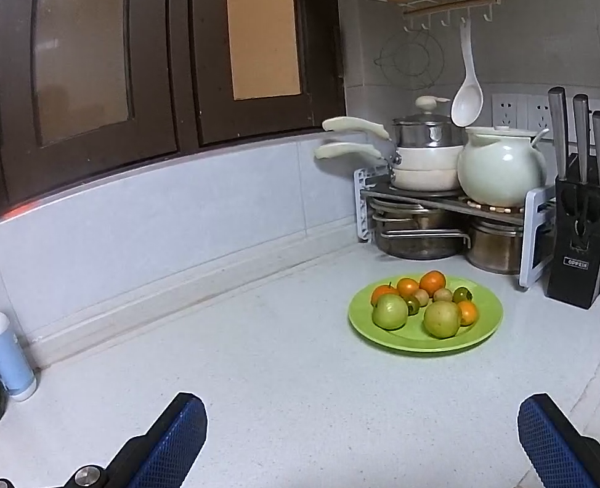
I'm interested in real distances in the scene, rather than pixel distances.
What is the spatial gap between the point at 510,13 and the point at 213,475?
904mm

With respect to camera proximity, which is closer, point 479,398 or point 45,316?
point 479,398

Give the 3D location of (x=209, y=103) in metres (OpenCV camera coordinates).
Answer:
(-0.181, -0.271, 0.686)

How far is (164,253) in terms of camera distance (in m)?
0.635

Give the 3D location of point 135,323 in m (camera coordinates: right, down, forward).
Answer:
(-0.289, 0.129, 0.607)

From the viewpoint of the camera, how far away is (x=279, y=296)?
0.649m

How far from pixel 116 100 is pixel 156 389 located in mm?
494

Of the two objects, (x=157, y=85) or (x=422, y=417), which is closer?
(x=422, y=417)

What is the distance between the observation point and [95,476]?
67 mm

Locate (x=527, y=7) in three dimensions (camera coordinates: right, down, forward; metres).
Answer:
(0.420, -0.496, 0.551)

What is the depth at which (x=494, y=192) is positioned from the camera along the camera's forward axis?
544 millimetres

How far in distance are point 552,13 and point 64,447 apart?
40.87 inches

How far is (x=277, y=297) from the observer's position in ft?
2.114

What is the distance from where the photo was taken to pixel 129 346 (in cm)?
55.1

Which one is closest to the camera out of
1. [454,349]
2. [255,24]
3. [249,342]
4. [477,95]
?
[454,349]

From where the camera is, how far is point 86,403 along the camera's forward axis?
1.390ft

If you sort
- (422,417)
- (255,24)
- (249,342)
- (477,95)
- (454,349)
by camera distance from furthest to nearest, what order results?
(255,24)
(477,95)
(249,342)
(454,349)
(422,417)

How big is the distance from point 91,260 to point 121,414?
274mm

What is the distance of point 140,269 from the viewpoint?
2.020 feet

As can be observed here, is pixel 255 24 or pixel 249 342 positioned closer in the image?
pixel 249 342

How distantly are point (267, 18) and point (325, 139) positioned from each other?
30.7cm

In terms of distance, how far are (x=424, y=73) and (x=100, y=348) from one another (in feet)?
2.685

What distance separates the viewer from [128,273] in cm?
60.5
